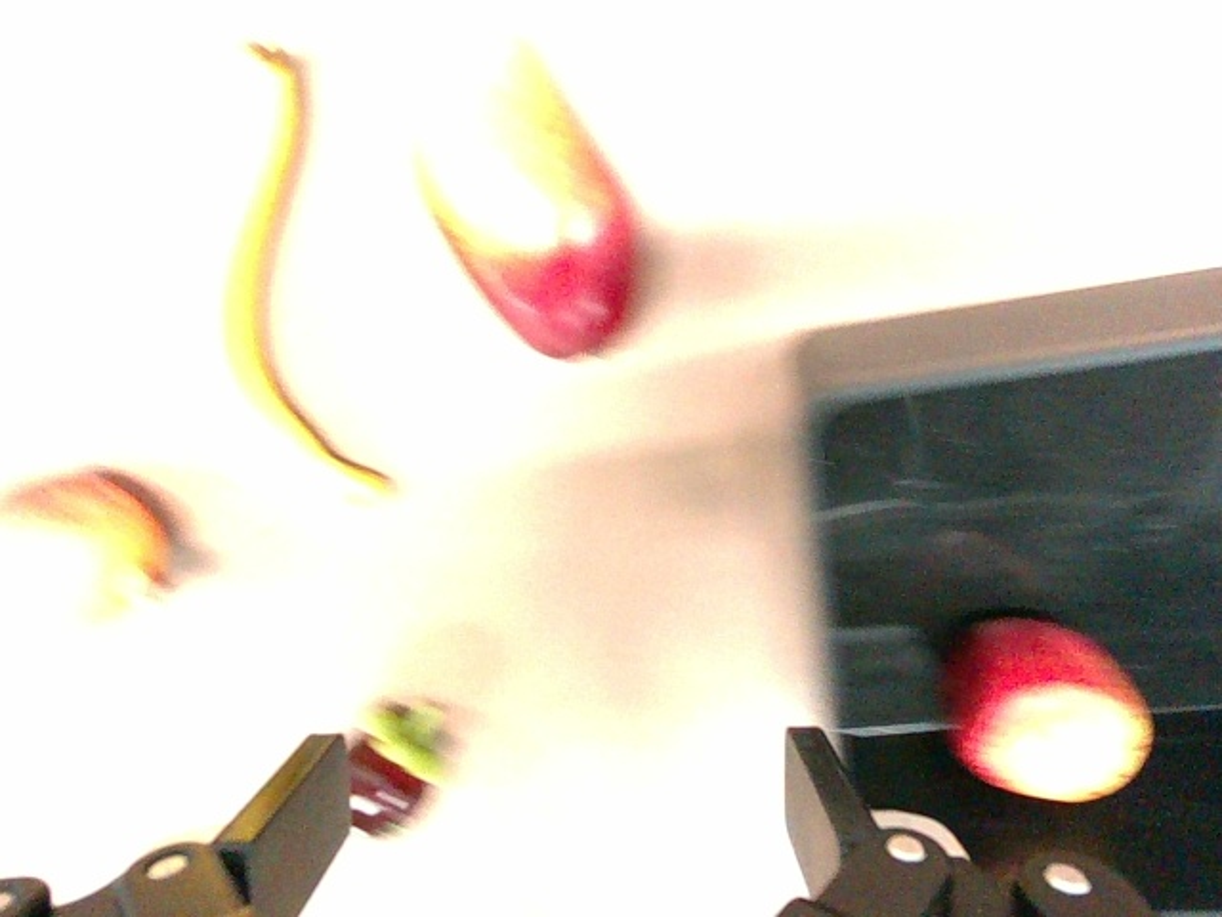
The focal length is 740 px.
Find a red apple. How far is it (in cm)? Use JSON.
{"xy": [1051, 721], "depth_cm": 31.3}
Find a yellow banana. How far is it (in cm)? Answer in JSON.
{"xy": [249, 335], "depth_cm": 31.4}
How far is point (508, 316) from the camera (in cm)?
26.7
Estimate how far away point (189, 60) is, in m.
0.281
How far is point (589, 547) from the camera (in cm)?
35.9
